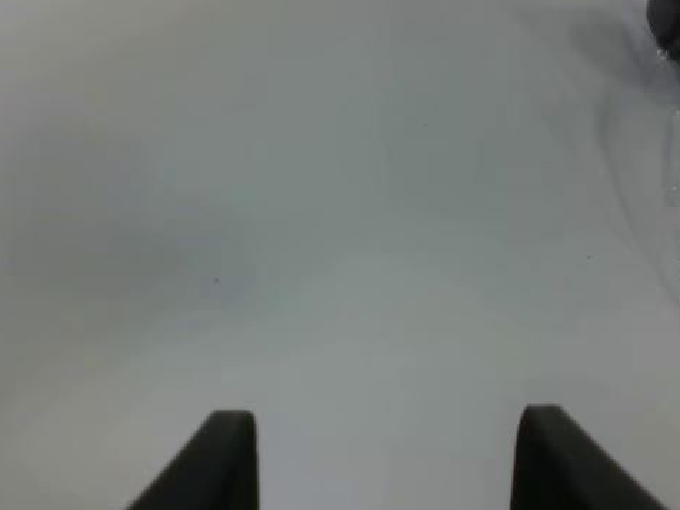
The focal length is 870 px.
Of the two, the spot at pixel (559,50) and the spot at pixel (96,197), the one nearest the camera is the spot at pixel (96,197).
Checking the spot at pixel (403,469) against the spot at pixel (486,122), the farther from the camera turns out to be the spot at pixel (486,122).
The actual distance between the spot at pixel (233,202) and the spot at pixel (96,197) is close to 7.3 centimetres.
The distance from the spot at pixel (486,122) to the spot at pixel (610,6) is 14.6 centimetres.
From where the picture was taken, the spot at pixel (610,6) is about 58.7 centimetres away.
The vector from the spot at pixel (559,50) to the spot at pixel (145,226) has a length of 28.8 centimetres.
From where the picture was taken, the spot at pixel (233,202) is about 47.3 centimetres away.
In camera coordinates, the spot at pixel (145,226) has a depth of 46.0 centimetres.
